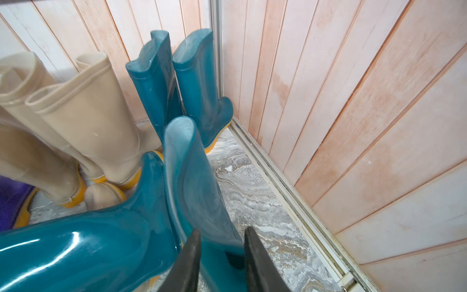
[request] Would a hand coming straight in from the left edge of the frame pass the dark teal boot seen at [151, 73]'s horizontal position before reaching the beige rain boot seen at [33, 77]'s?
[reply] no
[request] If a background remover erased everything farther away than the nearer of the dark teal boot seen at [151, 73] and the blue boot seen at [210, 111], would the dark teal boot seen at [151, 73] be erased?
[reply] no
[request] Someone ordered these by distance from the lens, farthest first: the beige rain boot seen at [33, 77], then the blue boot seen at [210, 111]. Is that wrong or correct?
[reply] wrong
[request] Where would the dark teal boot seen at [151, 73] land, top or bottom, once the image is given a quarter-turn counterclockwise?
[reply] bottom
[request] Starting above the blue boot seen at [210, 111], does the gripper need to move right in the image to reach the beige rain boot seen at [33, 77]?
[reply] no
